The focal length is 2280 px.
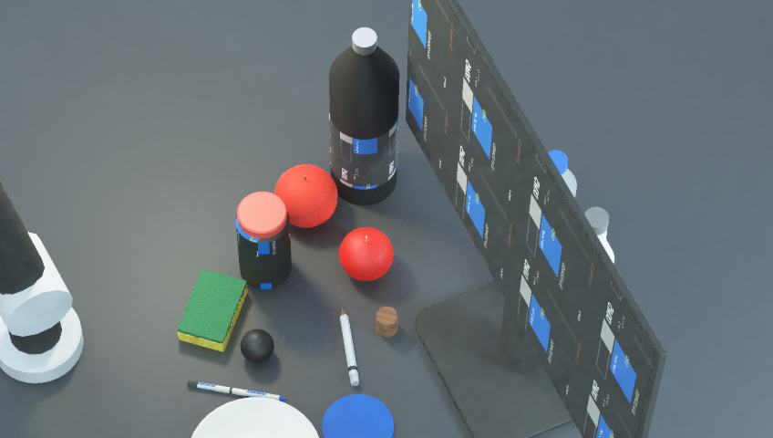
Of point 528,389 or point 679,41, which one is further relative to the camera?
point 679,41

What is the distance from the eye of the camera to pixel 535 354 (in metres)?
2.85

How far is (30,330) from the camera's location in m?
2.77

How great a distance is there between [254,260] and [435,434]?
1.037 ft

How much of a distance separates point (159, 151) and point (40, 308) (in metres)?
0.39

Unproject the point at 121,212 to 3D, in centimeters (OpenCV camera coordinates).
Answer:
(-34.9, -0.9, 300.7)

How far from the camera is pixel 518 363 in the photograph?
2.86 meters

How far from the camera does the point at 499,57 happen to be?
314.8 centimetres

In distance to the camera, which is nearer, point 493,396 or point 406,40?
point 493,396

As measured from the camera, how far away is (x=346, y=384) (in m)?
2.87

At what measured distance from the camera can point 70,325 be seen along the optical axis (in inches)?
113.18

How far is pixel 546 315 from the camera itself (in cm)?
263.4

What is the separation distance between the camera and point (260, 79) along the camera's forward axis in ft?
10.25

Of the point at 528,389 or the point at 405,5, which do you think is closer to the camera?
the point at 528,389

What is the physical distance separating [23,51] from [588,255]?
105.7 centimetres

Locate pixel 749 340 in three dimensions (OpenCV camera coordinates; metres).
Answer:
(0.463, 0.155, 2.914)

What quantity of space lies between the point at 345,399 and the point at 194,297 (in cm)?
23.5
